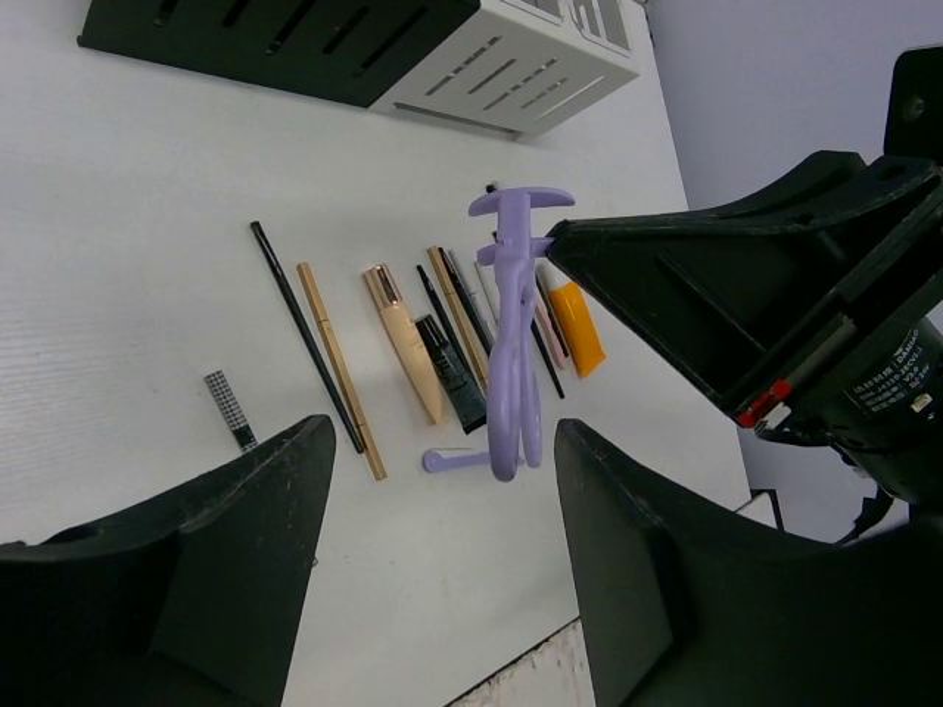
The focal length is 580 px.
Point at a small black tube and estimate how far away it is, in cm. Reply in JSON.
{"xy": [453, 377], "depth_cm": 43.1}
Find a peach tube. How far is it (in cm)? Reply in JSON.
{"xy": [405, 346], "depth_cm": 40.8}
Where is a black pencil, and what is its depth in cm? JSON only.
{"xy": [302, 332], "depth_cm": 36.8}
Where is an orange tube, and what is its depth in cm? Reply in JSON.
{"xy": [575, 329], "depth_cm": 54.1}
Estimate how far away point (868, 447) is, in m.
0.227
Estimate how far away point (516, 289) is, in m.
0.167
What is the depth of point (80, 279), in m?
0.292
